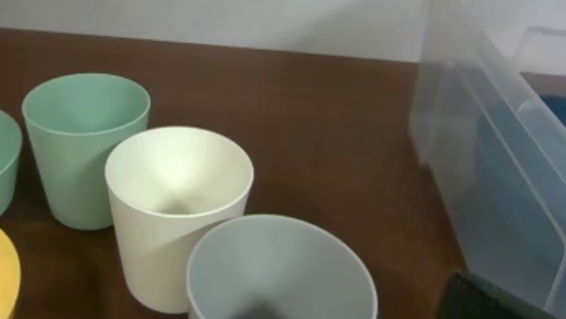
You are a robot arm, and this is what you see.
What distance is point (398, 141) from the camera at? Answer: 489 millimetres
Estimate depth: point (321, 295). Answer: 258 millimetres
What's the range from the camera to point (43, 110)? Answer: 321 millimetres
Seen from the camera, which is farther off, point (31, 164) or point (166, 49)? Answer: point (166, 49)
